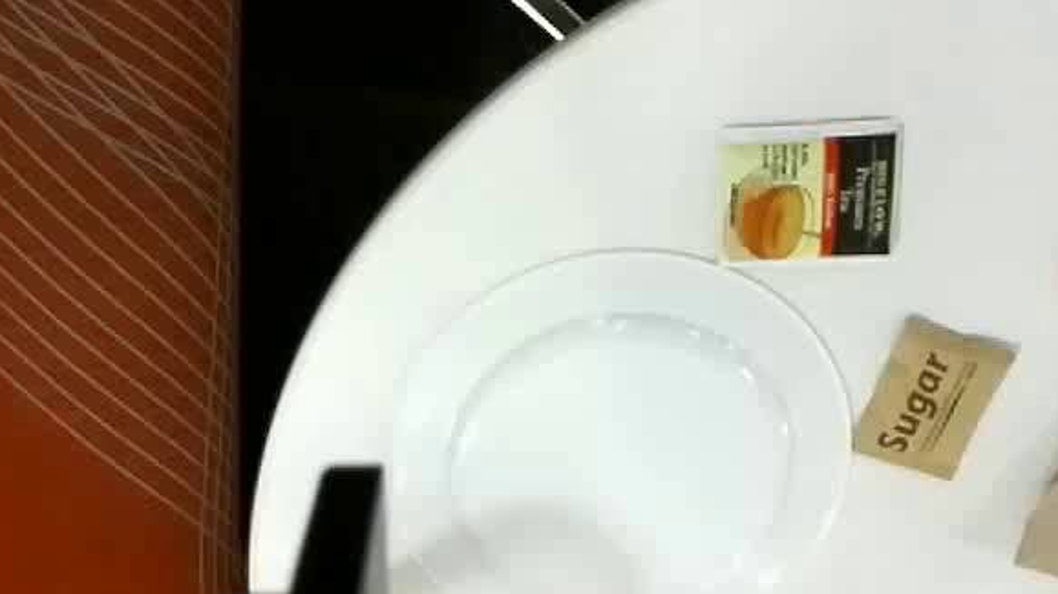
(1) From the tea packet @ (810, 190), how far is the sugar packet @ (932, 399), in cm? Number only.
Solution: 10.6
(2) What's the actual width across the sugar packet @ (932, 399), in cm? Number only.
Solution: 4.6
